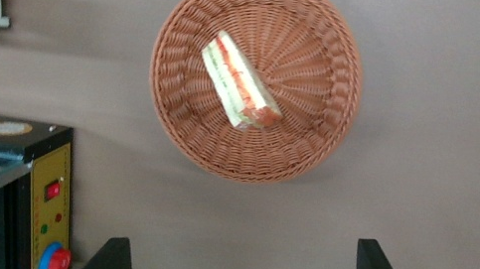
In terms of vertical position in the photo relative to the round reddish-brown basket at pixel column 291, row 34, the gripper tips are further down.
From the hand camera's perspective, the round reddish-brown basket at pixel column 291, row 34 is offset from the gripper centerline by 111 millimetres up.
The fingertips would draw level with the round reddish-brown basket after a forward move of 414 millimetres.
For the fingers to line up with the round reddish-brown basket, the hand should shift 37 millimetres right.
